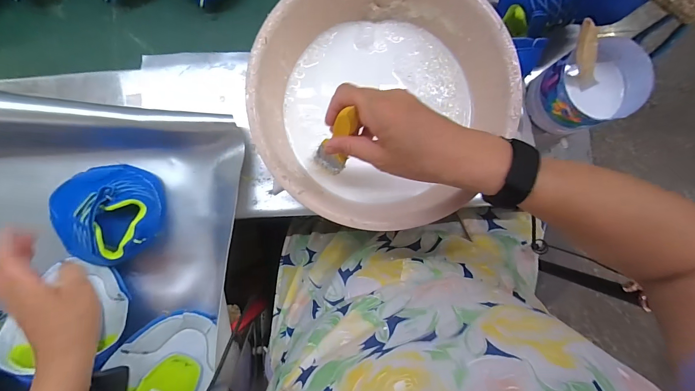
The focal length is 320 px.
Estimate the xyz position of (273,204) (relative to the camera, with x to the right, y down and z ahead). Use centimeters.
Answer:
(-10.9, 1.3, 47.5)

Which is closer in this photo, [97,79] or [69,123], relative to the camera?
[69,123]

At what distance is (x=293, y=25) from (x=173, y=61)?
22.6 cm

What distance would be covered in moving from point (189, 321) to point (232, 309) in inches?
2.18

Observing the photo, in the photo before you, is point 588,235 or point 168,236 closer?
point 588,235

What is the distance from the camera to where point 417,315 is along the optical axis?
0.942ft

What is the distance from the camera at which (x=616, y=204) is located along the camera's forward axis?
0.26 meters

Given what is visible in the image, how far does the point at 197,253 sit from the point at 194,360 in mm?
145

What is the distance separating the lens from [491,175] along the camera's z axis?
26.1 cm

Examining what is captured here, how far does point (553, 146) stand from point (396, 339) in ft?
1.35

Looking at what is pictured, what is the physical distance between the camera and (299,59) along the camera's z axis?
441mm

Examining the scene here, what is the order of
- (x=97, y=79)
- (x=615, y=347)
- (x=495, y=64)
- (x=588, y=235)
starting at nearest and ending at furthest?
(x=588, y=235) → (x=495, y=64) → (x=97, y=79) → (x=615, y=347)

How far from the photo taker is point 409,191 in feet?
1.44

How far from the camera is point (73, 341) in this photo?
0.31 metres

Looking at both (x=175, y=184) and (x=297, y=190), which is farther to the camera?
(x=175, y=184)

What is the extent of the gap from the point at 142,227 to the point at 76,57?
1.221 ft

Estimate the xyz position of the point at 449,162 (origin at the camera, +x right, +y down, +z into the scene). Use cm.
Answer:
(8.5, -2.7, 26.6)

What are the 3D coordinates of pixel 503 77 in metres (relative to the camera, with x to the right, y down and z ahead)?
(0.183, -0.138, 0.377)

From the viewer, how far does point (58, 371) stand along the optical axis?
0.969 ft

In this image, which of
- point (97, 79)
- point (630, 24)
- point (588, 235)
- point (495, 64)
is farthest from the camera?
point (630, 24)

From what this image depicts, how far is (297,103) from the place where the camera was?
0.45 meters

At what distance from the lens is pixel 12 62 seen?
0.56 meters

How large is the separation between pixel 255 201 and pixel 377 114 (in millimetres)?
279
